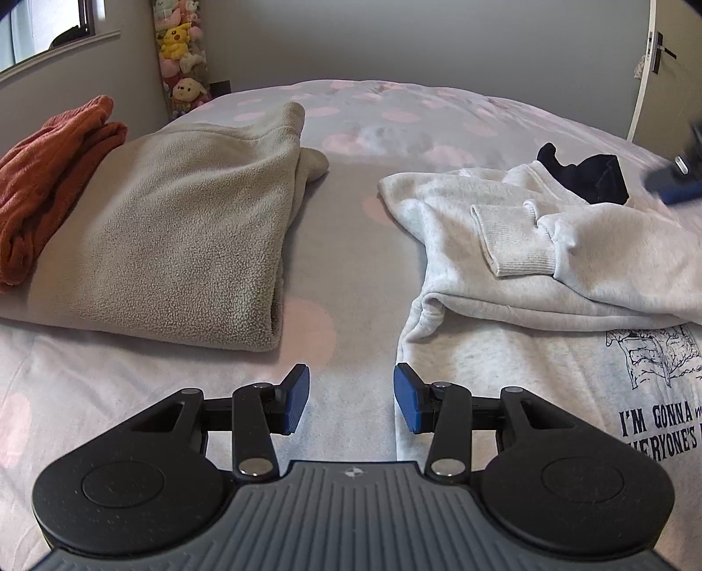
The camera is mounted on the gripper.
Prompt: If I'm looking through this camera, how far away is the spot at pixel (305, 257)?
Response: It's about 0.28 m away.

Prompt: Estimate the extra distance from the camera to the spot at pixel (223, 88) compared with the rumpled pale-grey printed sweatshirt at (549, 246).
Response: Estimated 1.34 m.

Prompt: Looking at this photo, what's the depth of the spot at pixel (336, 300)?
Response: 0.24 m from the camera.

